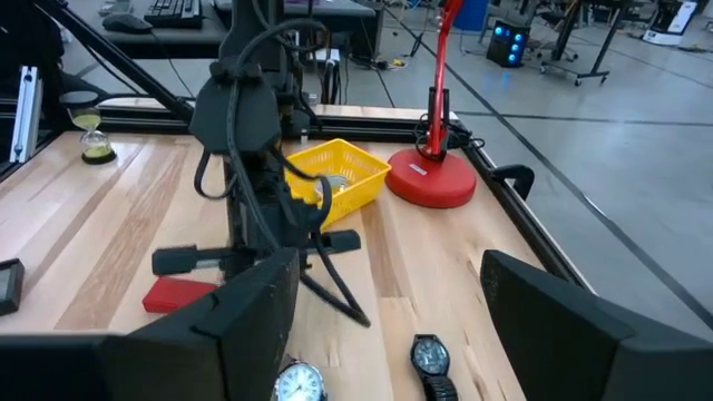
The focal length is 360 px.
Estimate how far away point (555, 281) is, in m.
0.082
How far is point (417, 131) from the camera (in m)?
0.656
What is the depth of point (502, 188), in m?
0.588
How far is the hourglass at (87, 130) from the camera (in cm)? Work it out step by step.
Actual size ≈ 10.9 cm
Endpoints: (76, 91), (98, 164)
Apparent size = √((98 - 76)² + (164 - 91)²) = 76 px
Distance from the camera = focal length · actual size / apparent size = 360 · 10.9 / 76 = 51.6 cm
